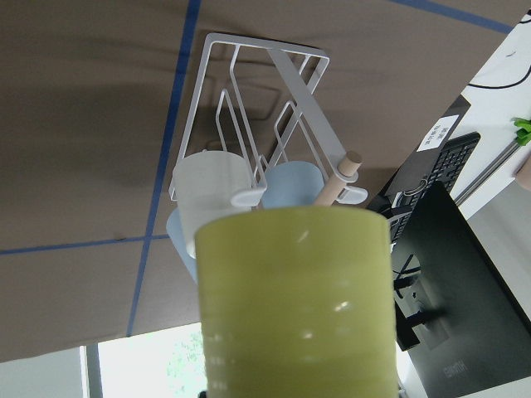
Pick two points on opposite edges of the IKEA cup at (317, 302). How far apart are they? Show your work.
Actual size ≈ 6.4 cm
Opposite edges: (200, 307), (392, 300)
Apparent size = √((392 − 200)² + (307 − 300)²) = 192 px
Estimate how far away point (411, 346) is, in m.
0.755
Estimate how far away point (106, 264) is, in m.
0.589
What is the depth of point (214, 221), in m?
0.126
